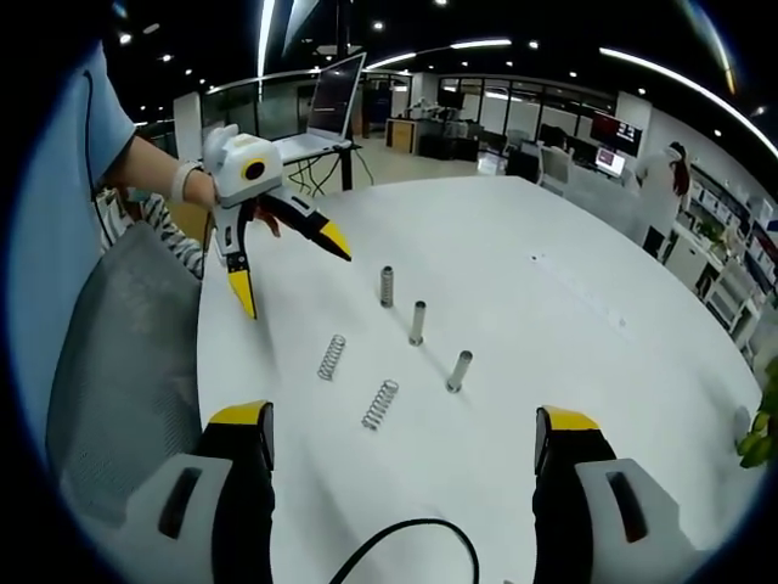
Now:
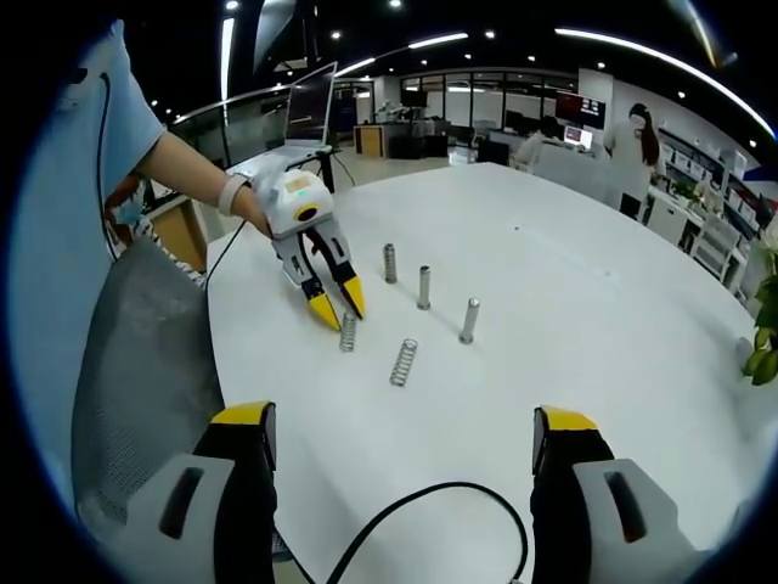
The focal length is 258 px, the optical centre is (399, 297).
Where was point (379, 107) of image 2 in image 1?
[415, 103]
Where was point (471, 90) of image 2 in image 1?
[508, 98]
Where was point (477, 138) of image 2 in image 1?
[508, 147]
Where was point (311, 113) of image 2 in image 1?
[335, 105]
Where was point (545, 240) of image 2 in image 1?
[562, 275]
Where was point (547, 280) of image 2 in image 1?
[556, 324]
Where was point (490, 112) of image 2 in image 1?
[525, 123]
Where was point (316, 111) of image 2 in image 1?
[340, 103]
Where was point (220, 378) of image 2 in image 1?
[199, 382]
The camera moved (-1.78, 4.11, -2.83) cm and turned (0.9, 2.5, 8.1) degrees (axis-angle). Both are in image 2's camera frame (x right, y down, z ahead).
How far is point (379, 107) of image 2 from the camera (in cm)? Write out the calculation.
Match in image 1: (415, 103)
Lens distortion: too large to triangulate
Depth ~ 454.5 cm
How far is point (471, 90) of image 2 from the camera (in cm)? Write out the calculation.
Match in image 1: (508, 98)
Lens distortion: too large to triangulate
Depth ~ 415.1 cm
